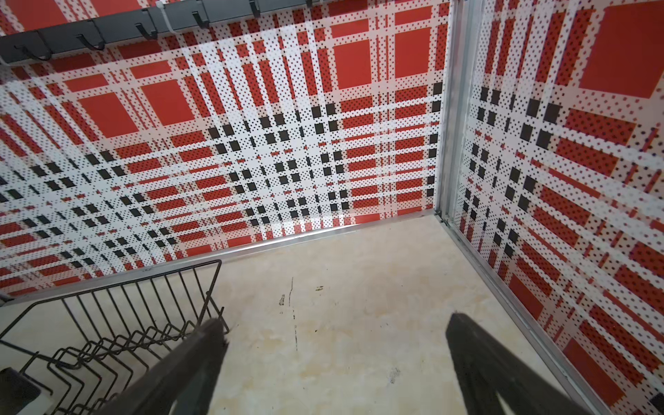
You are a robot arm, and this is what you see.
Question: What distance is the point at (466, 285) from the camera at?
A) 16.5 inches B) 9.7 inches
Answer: A

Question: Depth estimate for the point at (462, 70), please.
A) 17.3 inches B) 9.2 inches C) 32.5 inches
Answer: A

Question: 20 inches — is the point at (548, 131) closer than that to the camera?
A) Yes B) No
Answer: A

